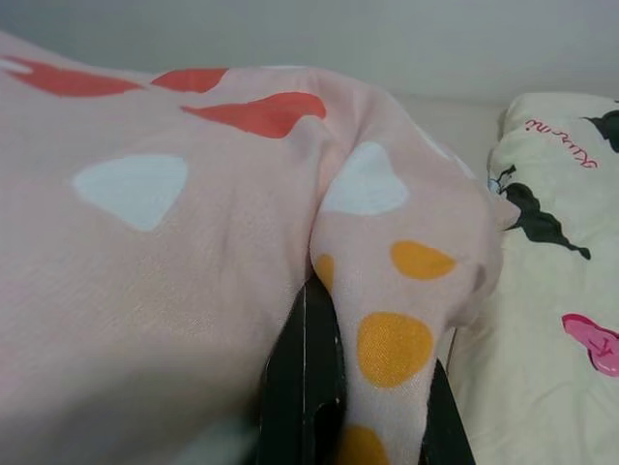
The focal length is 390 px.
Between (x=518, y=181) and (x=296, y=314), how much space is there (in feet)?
1.89

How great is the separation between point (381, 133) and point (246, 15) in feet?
2.61

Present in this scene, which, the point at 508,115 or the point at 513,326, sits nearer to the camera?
the point at 513,326

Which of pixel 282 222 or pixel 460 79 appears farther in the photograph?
pixel 460 79

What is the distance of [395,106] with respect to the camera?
149 mm

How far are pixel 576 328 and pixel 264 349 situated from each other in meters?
0.43

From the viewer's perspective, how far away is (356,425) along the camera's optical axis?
0.208ft

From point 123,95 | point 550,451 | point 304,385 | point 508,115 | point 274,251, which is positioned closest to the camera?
point 304,385

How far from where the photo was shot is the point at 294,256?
0.10 m

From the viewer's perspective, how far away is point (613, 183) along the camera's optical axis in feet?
1.93

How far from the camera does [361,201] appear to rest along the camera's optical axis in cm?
10.1

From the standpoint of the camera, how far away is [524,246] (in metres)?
0.47

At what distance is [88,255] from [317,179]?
0.06 m

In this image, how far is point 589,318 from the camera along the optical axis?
40.9 centimetres

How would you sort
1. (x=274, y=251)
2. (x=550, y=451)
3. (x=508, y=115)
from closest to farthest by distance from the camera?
(x=274, y=251), (x=550, y=451), (x=508, y=115)

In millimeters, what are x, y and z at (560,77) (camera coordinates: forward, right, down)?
(827, 530, -314)

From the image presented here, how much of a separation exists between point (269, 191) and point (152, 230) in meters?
0.03

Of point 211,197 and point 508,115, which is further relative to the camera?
point 508,115

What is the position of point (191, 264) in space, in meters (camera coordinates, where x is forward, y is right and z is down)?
(0.080, -0.026, 0.008)

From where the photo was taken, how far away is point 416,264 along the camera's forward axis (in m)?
0.08

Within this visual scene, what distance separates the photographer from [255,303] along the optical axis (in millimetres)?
83

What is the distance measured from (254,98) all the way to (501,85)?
857mm

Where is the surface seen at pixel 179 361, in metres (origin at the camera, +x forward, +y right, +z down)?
(0.070, -0.025, 0.025)
